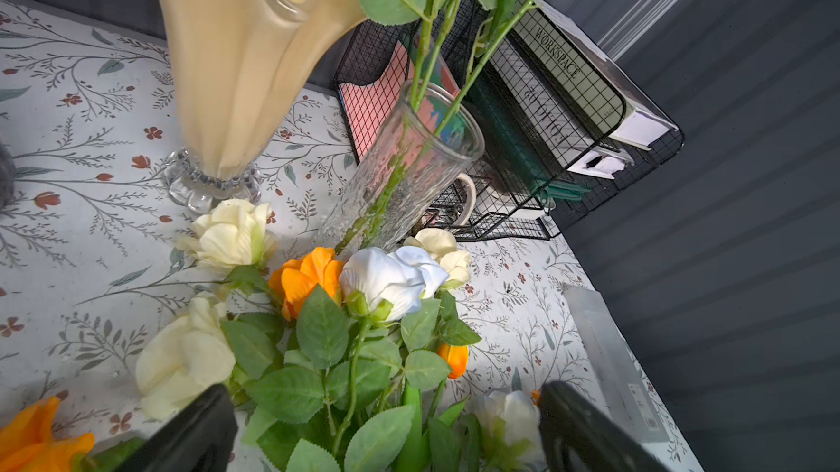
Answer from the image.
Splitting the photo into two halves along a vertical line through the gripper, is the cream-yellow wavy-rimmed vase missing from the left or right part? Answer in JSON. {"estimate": "right"}
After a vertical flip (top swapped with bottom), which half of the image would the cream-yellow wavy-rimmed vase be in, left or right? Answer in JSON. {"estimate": "left"}
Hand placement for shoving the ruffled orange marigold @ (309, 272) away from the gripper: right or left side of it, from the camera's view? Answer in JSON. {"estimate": "right"}
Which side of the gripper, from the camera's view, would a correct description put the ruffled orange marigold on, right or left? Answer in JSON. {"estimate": "left"}
